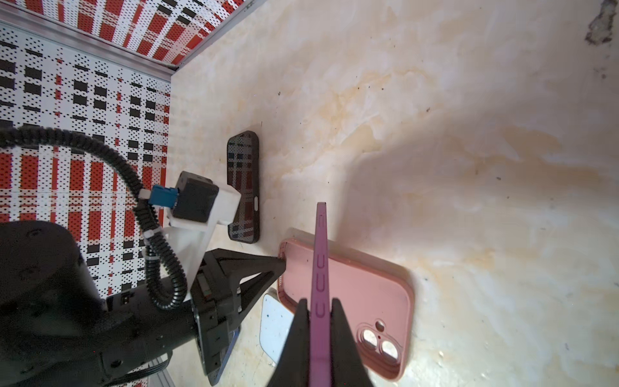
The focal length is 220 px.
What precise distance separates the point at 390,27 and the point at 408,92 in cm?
6.1

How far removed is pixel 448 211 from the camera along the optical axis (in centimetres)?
15.5

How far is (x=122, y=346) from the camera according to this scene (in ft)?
0.499

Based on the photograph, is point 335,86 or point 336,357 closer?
point 336,357

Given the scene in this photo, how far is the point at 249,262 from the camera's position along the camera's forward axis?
0.224 m

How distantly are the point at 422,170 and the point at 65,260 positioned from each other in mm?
227

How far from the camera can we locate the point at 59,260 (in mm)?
113

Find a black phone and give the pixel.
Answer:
(242, 187)

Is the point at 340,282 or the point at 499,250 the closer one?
the point at 499,250

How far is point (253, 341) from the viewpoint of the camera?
0.305 metres

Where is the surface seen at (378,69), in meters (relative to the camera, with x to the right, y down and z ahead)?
(0.058, -0.100, 0.194)

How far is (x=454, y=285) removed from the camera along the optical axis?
0.151 m

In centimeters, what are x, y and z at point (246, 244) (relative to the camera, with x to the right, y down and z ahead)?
(-10.0, 7.7, 32.4)

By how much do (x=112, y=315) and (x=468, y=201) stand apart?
0.865ft

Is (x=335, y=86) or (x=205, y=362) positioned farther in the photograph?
(x=335, y=86)

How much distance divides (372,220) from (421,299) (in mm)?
66

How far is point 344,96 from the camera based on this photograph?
21.7 cm

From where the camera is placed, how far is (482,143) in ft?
0.472
